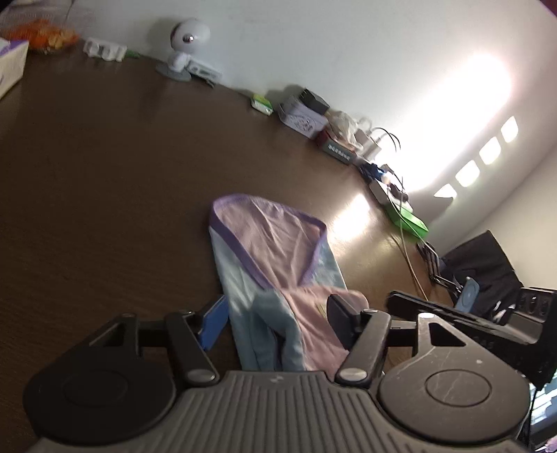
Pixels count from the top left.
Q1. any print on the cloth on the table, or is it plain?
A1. It looks plain, with no obvious print, just folds and creases.

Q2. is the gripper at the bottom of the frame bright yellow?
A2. No, the gripper is black.

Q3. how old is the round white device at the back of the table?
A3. Can't tell from a photo.

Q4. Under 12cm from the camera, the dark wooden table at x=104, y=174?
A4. no

